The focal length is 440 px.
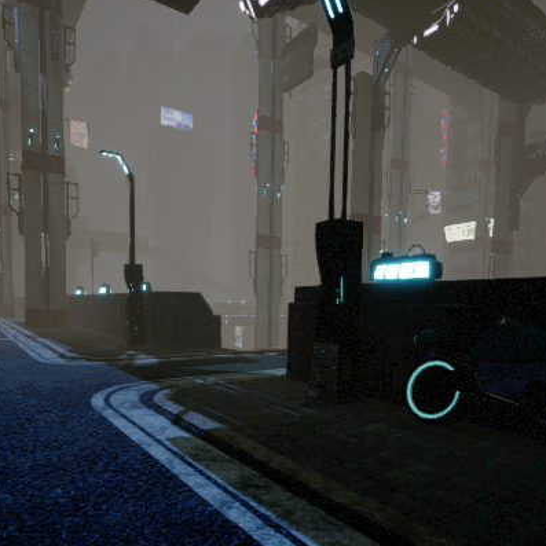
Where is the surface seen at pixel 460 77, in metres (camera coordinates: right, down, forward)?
(22.49, -22.73, 56.34)

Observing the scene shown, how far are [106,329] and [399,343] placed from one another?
17870mm

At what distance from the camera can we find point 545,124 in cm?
6088

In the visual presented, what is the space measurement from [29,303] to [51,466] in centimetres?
2486

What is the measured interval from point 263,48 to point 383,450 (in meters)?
36.9

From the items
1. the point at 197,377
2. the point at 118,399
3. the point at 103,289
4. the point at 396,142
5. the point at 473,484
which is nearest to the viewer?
the point at 473,484

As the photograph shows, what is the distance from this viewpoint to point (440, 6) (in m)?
24.8

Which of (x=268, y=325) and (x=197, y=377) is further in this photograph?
(x=268, y=325)

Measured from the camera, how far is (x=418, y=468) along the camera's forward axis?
4.10m

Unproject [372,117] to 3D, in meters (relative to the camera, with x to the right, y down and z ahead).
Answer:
(5.79, -8.71, 27.03)

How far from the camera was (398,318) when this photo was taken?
7.02 meters

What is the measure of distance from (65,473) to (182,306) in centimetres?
1141

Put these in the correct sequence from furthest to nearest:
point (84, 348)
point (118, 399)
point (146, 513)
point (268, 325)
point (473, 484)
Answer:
point (268, 325) > point (84, 348) > point (118, 399) > point (473, 484) > point (146, 513)

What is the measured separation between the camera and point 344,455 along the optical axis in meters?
4.44

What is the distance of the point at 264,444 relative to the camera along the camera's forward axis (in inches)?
188

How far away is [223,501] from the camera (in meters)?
3.33

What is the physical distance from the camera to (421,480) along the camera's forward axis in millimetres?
3794

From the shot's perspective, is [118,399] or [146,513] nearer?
[146,513]

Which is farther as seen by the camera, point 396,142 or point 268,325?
point 396,142

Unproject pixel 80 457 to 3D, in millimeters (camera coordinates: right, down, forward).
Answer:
(-1971, 1906, 4314)

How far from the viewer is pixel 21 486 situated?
359 centimetres

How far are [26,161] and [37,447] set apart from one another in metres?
25.9

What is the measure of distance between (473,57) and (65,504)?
99.4 feet
